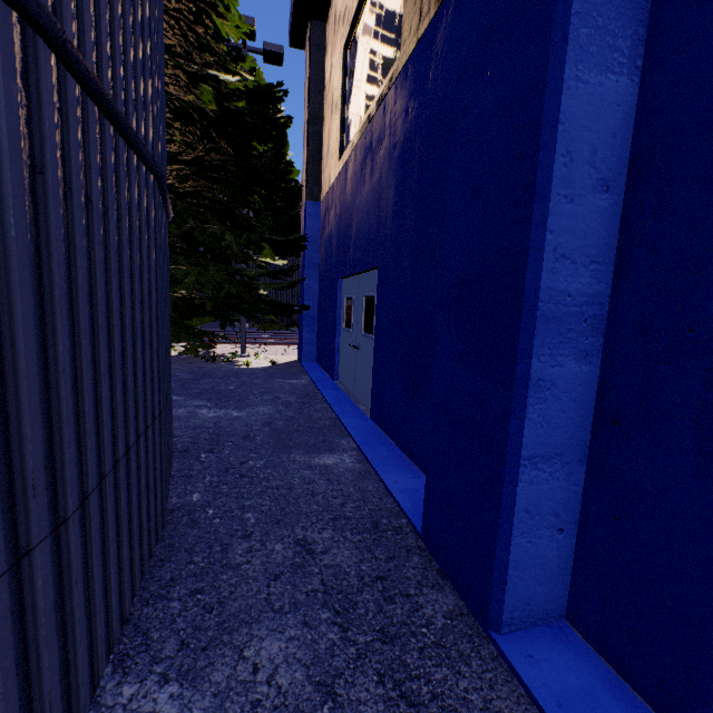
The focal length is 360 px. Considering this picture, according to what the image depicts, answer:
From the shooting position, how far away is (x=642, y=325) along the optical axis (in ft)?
5.72

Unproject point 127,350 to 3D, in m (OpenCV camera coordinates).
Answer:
(-1.33, -0.04, 2.06)

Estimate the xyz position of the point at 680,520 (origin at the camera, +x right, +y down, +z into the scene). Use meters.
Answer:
(1.43, 0.73, 1.58)

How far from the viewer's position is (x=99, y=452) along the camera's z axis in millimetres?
1708

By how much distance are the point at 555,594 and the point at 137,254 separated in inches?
129

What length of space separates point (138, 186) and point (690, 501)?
3348 mm

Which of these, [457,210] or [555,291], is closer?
[555,291]

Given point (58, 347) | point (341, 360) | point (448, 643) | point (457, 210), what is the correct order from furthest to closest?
1. point (341, 360)
2. point (457, 210)
3. point (448, 643)
4. point (58, 347)

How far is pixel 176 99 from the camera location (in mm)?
7324

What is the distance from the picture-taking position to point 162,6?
3.46m

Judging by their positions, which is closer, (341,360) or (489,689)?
(489,689)

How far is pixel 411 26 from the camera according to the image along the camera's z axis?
4.47 m

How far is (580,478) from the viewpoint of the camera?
204 centimetres

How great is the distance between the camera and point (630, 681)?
1.78 m

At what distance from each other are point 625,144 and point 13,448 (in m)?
2.89

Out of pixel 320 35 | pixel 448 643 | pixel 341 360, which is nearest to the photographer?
pixel 448 643

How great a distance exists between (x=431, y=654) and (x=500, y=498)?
93 cm

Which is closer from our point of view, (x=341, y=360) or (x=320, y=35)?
(x=341, y=360)

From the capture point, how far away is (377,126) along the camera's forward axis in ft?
19.0

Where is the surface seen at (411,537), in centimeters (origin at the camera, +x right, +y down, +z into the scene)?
(46, 151, 296)

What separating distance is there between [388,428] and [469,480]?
113 inches

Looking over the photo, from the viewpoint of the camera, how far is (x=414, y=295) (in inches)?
169

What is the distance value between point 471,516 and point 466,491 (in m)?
0.15
